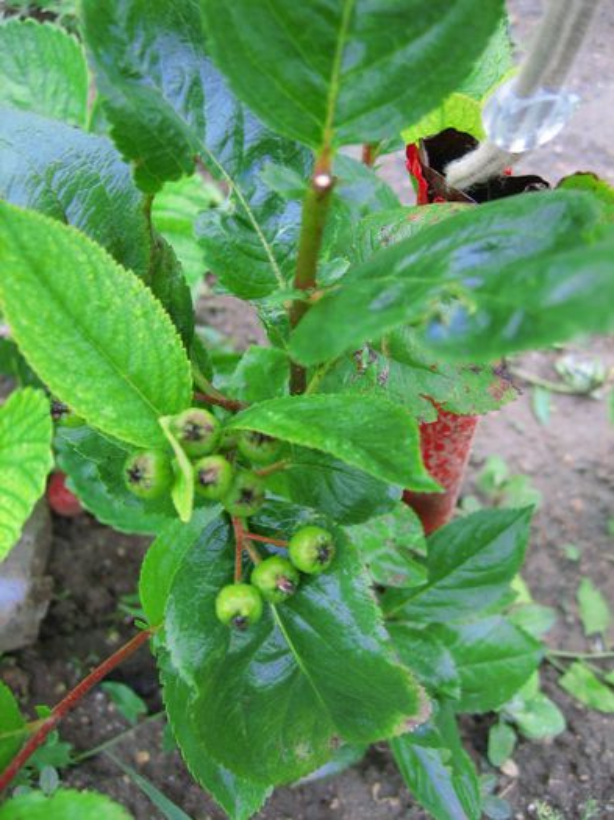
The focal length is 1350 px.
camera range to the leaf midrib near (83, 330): 12.3 inches.
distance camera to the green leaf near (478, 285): 10.3 inches.
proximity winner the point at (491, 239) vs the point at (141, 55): The point at (491, 239).
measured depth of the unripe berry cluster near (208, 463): 12.4 inches.
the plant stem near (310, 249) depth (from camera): 12.0 inches.
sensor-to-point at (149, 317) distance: 12.6 inches.
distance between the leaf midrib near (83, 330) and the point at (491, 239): 3.9 inches.
